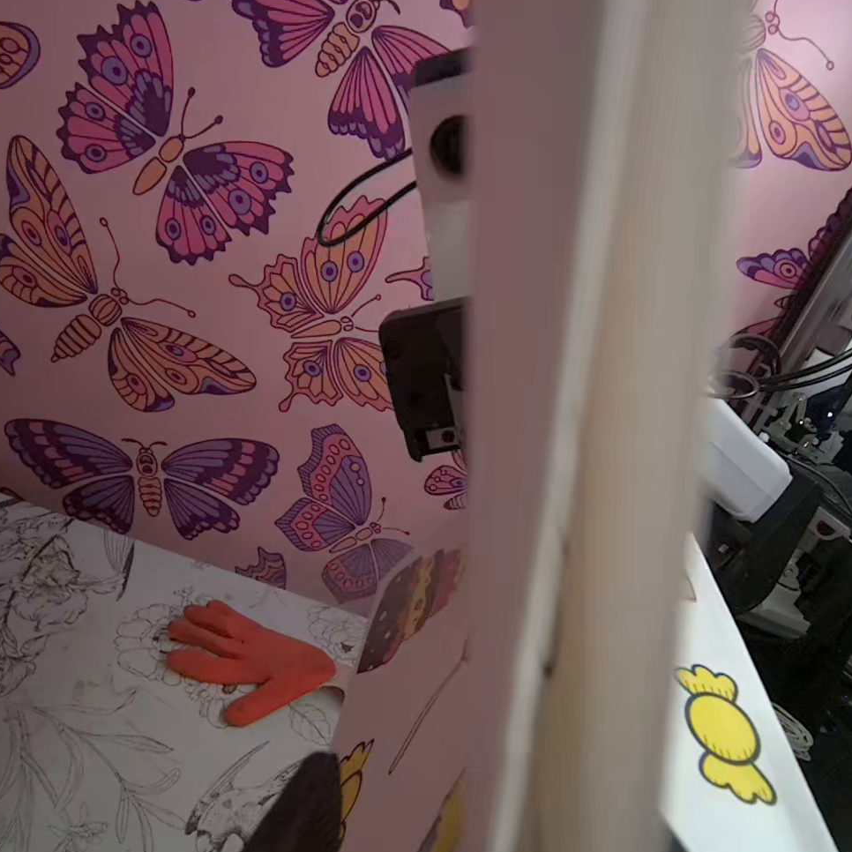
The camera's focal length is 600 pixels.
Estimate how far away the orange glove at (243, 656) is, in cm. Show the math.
Actual size ≈ 15.0 cm
Opposite edges: (189, 606), (291, 701)
Apparent size = √((291 − 189)² + (701 − 606)²) = 139 px
Distance = focal length × actual size / apparent size = 600 × 15.0 / 139 = 64.7 cm
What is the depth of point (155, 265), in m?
0.66
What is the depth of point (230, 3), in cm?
57.6
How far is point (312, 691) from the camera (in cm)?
64.1
